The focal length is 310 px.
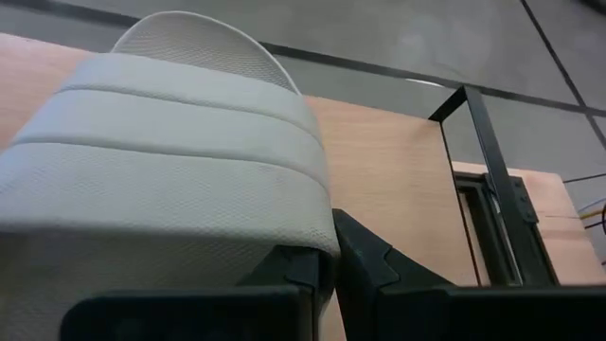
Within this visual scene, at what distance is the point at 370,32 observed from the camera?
1556 mm

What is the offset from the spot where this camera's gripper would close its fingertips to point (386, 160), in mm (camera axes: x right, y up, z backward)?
(42, 25, -84)

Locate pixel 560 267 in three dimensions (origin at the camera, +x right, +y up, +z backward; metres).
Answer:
(0.328, -0.123, -0.388)

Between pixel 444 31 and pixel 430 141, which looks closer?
pixel 430 141

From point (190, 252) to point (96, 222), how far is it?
0.02 meters

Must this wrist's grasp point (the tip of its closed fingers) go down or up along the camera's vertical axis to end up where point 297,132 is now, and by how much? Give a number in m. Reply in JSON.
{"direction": "up", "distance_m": 0.032}

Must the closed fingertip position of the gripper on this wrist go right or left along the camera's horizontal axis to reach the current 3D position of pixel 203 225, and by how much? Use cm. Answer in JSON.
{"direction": "left", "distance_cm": 3.6}

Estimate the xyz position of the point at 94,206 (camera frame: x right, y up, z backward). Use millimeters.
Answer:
(-51, -9, -75)

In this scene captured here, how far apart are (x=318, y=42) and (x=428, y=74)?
1.953ft

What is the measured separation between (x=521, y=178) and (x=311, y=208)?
0.42 meters

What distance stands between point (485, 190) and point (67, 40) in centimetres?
128.5

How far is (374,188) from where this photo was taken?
18.0cm

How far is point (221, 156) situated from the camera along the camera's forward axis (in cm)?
9.0

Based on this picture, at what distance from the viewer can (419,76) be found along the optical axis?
151.4 cm

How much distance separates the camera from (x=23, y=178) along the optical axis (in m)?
0.07

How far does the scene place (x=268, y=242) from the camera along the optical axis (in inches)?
3.15

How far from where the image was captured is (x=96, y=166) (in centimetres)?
8.0

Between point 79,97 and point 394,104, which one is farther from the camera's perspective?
point 394,104

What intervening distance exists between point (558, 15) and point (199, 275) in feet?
11.45

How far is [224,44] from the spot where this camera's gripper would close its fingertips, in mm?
82

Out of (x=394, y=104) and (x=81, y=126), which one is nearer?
(x=81, y=126)

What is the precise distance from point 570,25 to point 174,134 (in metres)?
3.50

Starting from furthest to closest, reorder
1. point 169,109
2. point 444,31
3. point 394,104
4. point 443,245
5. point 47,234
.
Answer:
point 444,31 > point 394,104 > point 443,245 > point 169,109 > point 47,234

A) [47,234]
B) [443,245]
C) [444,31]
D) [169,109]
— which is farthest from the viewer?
[444,31]

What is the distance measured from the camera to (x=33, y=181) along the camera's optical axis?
75mm

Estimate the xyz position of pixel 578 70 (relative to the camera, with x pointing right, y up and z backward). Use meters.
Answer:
(1.946, 0.706, -2.149)

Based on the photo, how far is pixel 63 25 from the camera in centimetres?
104.4
